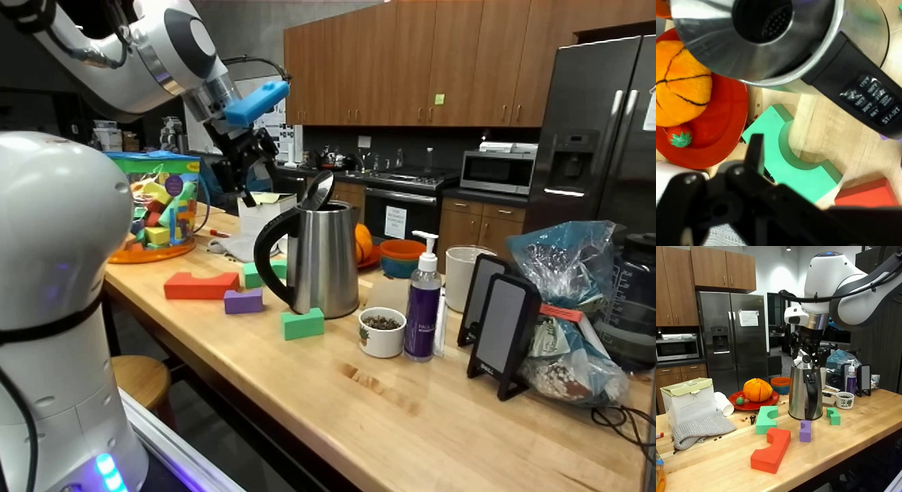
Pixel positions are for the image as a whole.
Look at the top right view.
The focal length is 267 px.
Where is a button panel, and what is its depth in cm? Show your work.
Location: (873, 96)
Endpoints: (861, 112), (885, 86)
Span in pixels = sqrt((885 - 861)^2 + (112 - 86)^2) = 35 px
True span ≈ 2.4 cm
Distance from the camera = focal length * true span / span in pixels = 267 * 2.4 / 35 = 18.3 cm
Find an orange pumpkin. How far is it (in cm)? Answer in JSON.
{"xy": [668, 82], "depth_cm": 40.0}
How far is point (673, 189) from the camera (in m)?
0.098
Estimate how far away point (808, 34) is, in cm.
17.9
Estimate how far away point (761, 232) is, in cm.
9.5
